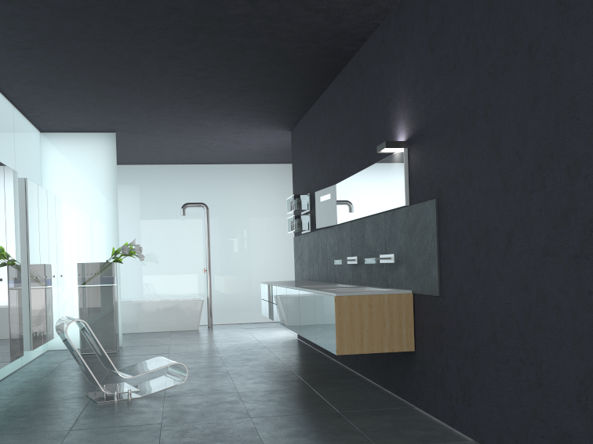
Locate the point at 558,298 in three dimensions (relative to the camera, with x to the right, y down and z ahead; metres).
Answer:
(1.49, 0.44, 3.94)

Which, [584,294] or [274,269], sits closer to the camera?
[584,294]

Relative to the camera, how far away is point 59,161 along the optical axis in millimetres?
12109

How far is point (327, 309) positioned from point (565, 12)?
3.49m

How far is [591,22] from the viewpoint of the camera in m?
3.64

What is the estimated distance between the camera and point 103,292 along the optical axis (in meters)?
11.3

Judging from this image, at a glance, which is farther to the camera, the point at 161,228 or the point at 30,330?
the point at 161,228

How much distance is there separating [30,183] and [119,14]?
3.30m

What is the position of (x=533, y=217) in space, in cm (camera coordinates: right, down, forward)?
(143, -3, 421)

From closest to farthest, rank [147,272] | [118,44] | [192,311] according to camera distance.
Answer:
1. [118,44]
2. [192,311]
3. [147,272]

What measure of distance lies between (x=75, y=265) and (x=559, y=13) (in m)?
9.86

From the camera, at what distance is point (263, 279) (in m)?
16.4

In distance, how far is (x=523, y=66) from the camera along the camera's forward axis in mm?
4332

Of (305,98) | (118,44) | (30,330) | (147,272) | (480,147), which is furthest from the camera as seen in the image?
(147,272)

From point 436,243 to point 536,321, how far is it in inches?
64.7

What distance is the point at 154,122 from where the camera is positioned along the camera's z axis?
11.7 m

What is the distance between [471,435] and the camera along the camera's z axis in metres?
5.12

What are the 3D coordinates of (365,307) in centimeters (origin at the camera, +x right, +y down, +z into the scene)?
(62, 77, 625)

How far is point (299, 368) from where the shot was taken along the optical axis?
8947 millimetres

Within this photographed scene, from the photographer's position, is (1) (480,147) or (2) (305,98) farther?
(2) (305,98)

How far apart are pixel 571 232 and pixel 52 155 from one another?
399 inches

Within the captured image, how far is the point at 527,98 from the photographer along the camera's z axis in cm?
428

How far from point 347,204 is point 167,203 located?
27.6ft
